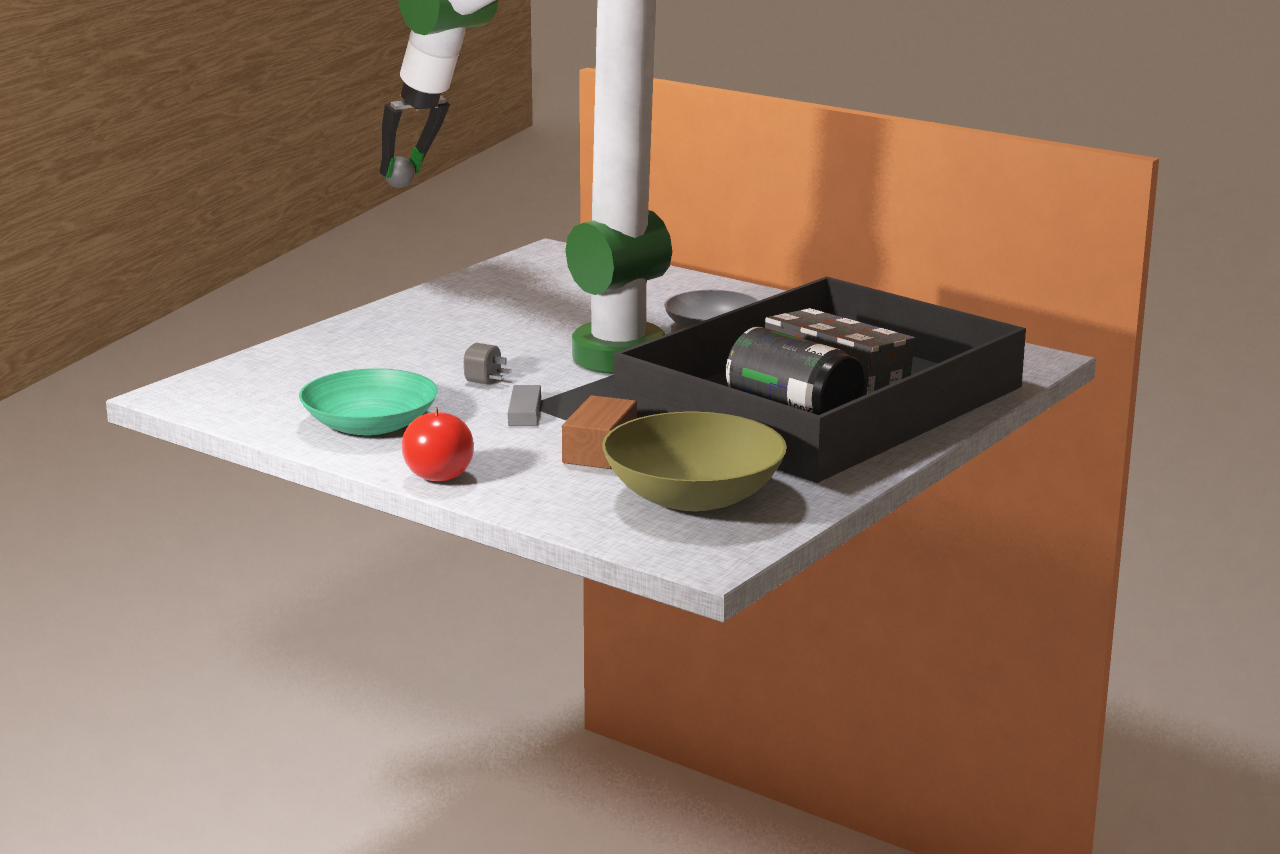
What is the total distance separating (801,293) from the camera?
2.647 meters

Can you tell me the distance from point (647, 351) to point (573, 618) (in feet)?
4.977

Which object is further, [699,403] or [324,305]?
[324,305]

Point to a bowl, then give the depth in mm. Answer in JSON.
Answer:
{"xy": [368, 399], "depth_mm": 2456}

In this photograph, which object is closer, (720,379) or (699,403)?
(699,403)

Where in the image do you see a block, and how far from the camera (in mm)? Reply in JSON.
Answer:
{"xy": [524, 405], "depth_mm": 2416}

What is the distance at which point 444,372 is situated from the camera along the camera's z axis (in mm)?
2570

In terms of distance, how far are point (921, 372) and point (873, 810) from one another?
105.8 cm

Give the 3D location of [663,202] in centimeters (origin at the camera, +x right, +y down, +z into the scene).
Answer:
(3.5, -33.0, 308.3)

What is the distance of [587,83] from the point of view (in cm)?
310.1

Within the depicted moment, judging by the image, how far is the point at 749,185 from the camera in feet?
9.787

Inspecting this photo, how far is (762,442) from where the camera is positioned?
2.251 m

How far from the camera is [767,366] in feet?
7.844

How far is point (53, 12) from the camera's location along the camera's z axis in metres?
4.907

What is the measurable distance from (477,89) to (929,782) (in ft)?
14.351

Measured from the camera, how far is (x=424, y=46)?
2.728m

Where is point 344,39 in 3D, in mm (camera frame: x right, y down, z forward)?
(-871, -1142, 6174)

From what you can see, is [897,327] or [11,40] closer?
[897,327]

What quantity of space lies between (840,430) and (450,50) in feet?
2.718
